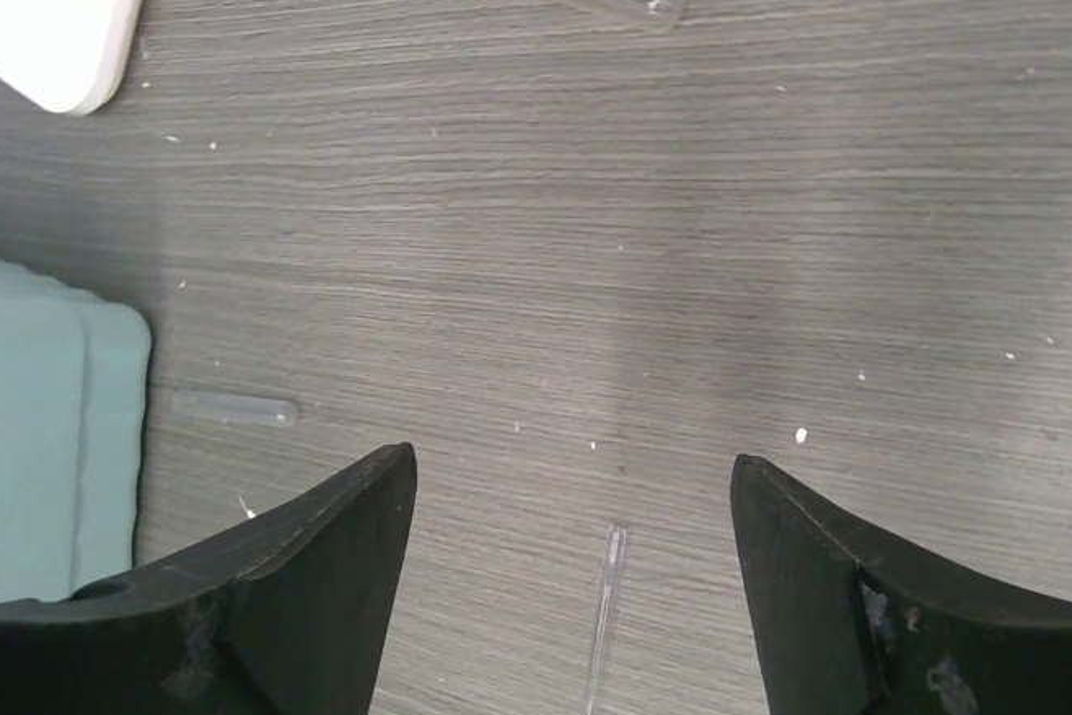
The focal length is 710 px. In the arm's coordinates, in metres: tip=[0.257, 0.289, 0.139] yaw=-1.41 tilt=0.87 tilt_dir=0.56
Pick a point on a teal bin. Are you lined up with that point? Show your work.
Teal bin: at (18, 355)
Going straight down, the gripper lands at: (715, 407)
Error right in the image ≈ -0.288 m
Error up in the image ≈ 0.014 m
Image right, in the arm's axes = (cos(yaw), sin(yaw)) = (cos(-1.41), sin(-1.41)) = (0.160, -0.987)
Image up, in the arm's axes = (-sin(yaw), cos(yaw)) = (0.987, 0.160)
Move = error right × image right + error up × image up = -0.288 × (0.160, -0.987) + 0.014 × (0.987, 0.160) = (-0.032, 0.286) m
Goal = tip + move = (0.257, 0.289) + (-0.032, 0.286) = (0.225, 0.575) m
Distance to move = √((-0.032)² + 0.286²) = 0.288 m
Lined up (within 0.02 m)? 0.288 ≥ 0.02, so no
